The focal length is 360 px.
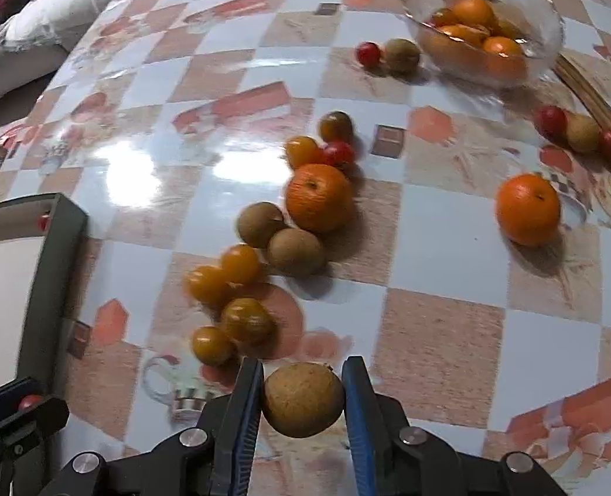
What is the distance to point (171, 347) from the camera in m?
0.19

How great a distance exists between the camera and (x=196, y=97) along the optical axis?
269mm

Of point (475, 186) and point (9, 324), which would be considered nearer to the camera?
point (475, 186)

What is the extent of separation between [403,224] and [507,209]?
0.06 m

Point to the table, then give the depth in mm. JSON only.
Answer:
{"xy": [456, 323], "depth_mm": 170}

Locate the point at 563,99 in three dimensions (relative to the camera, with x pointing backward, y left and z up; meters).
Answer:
(-0.207, -0.197, 0.120)

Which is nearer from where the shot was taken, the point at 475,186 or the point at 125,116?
the point at 475,186

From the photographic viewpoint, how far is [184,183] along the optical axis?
0.24 m

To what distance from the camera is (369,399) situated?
3.47 inches

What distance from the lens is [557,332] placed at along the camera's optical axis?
15.5 cm

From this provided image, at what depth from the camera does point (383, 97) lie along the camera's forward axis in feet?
0.76

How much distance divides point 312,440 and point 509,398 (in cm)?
10.3

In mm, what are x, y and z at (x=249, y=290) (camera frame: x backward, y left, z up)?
(-198, 31, -24)

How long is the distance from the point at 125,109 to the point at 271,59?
0.14 m

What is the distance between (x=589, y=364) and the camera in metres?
0.14

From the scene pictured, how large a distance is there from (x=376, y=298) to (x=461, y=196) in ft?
0.26

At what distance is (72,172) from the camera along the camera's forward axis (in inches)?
10.80

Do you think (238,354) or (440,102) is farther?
(440,102)
